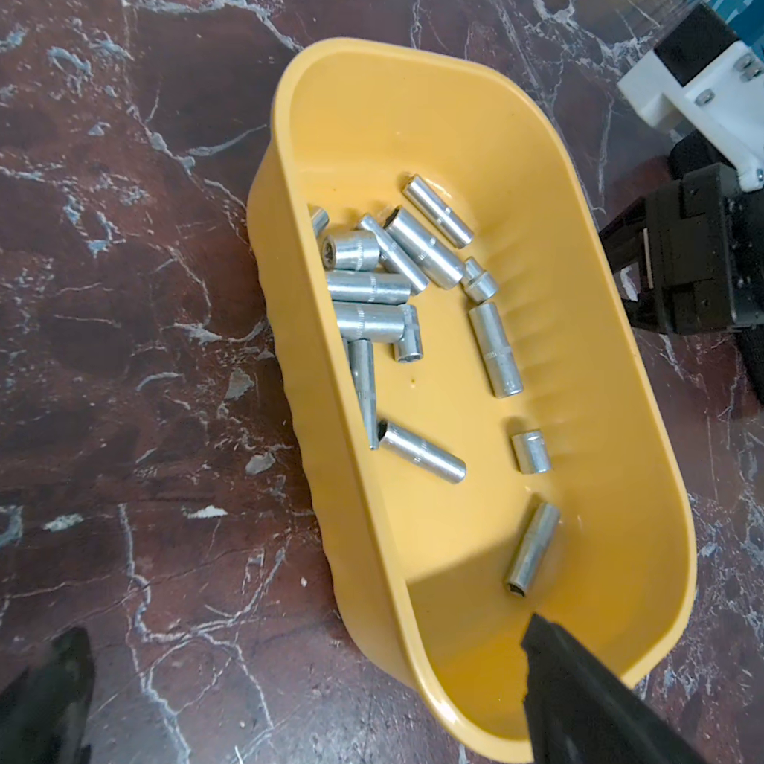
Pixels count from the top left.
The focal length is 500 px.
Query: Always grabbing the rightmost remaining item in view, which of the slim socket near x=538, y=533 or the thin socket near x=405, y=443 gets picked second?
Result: the thin socket
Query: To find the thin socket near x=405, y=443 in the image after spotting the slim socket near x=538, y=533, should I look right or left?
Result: left
